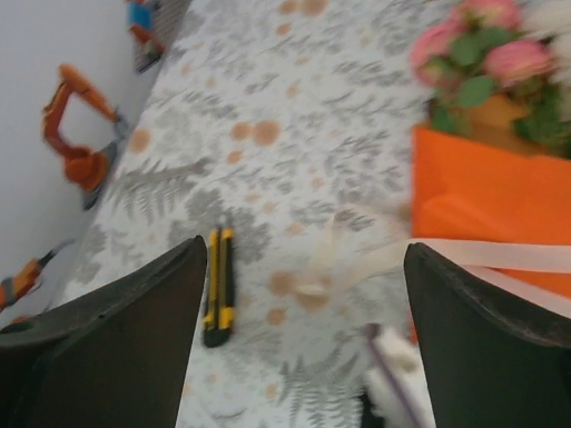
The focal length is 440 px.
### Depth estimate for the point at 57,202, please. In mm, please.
I'd say 691 mm.

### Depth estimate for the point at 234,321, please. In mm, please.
I'd say 539 mm.

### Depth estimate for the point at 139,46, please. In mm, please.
I'd say 735 mm.

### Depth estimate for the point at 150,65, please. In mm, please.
I'd say 766 mm.

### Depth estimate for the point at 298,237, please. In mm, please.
I'd say 533 mm.

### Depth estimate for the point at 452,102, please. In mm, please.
I'd say 455 mm.

